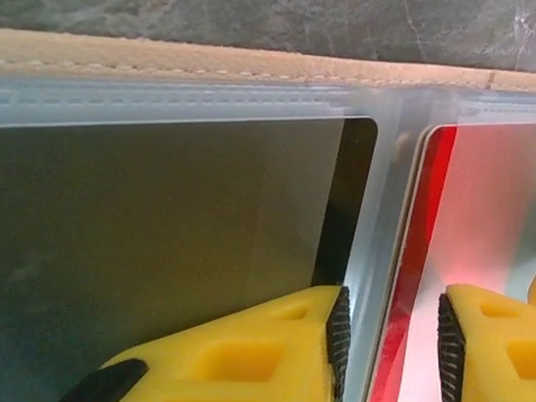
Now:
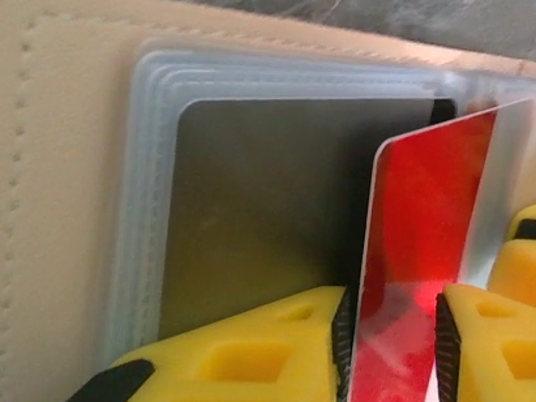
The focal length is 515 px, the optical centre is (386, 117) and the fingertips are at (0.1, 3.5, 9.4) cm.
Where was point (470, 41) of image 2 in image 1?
[396, 36]
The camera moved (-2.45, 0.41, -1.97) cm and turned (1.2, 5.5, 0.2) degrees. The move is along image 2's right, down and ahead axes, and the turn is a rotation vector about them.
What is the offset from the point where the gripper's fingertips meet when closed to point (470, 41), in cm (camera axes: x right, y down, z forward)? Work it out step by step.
Same point in image 1: (396, 36)
Lens distortion: small
Corrected for the turn = (396, 36) rotated by (-1.2, -5.5, -0.2) degrees = (346, 47)
Disparity in x = 346 − 470 = -124 px
Pixels from centre = 346 − 386 = -40 px
Depth = (focal length × move right − pixels from centre × move ahead) / disparity = (515 × (-2.45) − (-40) × (-1.97)) / (-124) = (-1261.75 − 78.8) / (-124) = -1340.55 / (-124) = 10.8 cm
Right of the camera = (x − centre x) × depth / focal length = (470 − 386) × 10.8 / 515 = 1.8 cm
Down from the camera = (y − centre y) × depth / focal length = (41 − 117) × 10.8 / 515 = -1.6 cm
Offset = (right, down, depth) − fingertips = (1.8, -1.6, 10.8) − (0.1, 3.5, 9.4) = (1.7, -5.1, 1.4) cm
Between the fingers? no
